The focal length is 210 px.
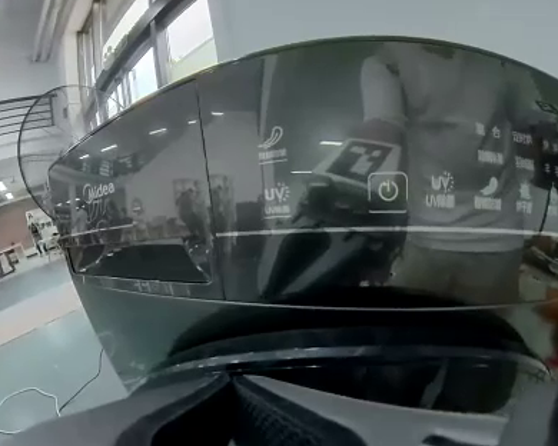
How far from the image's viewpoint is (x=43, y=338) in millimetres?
856

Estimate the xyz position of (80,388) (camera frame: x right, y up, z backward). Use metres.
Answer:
(-0.961, -0.796, -0.582)

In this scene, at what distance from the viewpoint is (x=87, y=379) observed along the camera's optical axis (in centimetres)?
64.8

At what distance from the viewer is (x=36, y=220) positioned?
10.502 feet

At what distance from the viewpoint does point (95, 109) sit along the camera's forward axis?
2.545 meters

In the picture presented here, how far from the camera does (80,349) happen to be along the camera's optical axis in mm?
846

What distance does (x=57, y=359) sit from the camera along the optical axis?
2.333 ft

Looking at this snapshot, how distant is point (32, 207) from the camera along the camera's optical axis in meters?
3.137

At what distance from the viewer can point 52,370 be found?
619 millimetres

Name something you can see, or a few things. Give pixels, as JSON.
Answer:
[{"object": "control panel", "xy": [341, 195]}, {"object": "door", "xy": [412, 372]}]
